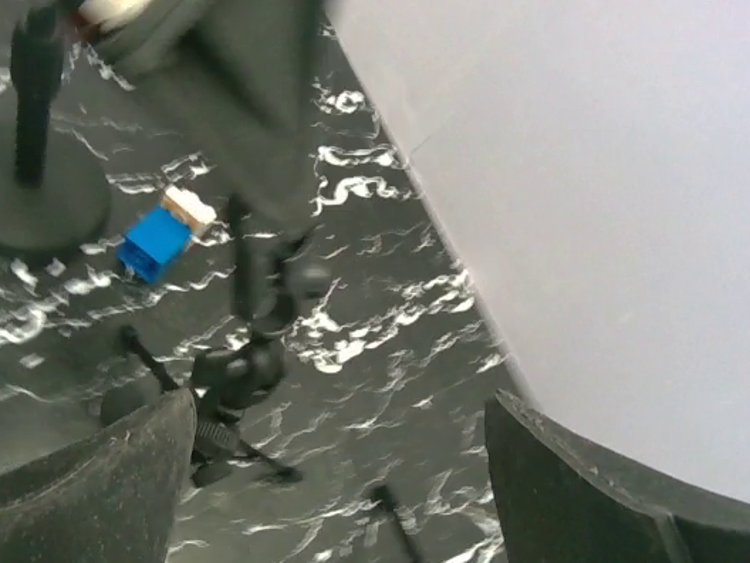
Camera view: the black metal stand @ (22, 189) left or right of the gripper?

left

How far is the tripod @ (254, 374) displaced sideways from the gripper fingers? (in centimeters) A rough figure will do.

left by 3 centimeters

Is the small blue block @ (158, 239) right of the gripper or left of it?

left

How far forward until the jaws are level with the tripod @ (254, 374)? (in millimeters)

37 millimeters

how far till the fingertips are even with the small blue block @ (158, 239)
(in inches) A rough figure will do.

9 inches

